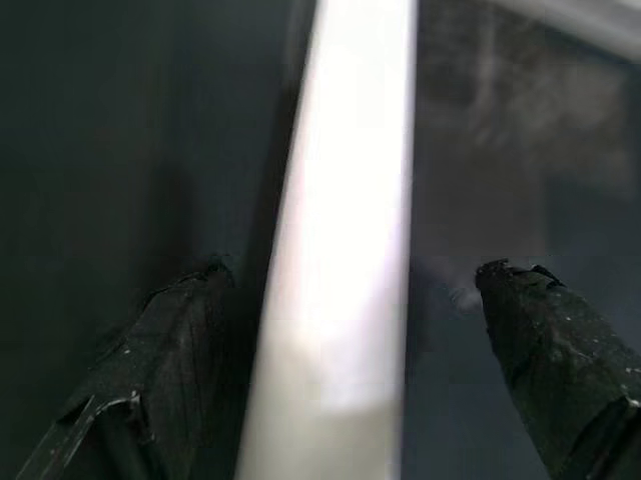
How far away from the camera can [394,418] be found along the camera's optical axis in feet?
0.272

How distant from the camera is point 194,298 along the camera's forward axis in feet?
0.261

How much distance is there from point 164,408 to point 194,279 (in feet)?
0.093

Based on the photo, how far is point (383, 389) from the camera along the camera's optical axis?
86mm

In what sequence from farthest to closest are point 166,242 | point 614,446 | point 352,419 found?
point 166,242, point 352,419, point 614,446

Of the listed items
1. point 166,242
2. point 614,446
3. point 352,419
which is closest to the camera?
point 614,446

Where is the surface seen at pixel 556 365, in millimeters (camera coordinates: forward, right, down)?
(68, 39, 22)

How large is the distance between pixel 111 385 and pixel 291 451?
3.7 centimetres

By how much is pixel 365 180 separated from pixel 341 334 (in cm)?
4.1

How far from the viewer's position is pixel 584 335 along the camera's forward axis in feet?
0.219

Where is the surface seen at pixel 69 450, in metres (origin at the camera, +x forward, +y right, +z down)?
(0.053, -0.033, 0.028)

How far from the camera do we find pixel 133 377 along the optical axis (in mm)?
61

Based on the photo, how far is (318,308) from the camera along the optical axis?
0.089 m

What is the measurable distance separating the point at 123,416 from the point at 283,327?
33 millimetres

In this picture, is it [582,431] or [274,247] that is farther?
[274,247]

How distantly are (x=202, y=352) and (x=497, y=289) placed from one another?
0.213 ft

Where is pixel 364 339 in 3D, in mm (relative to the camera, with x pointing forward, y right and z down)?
(91, 9, 23)

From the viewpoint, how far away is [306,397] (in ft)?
0.269

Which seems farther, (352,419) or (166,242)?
(166,242)

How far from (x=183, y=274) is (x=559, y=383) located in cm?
9.6

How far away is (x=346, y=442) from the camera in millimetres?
83

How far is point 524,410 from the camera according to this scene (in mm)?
80
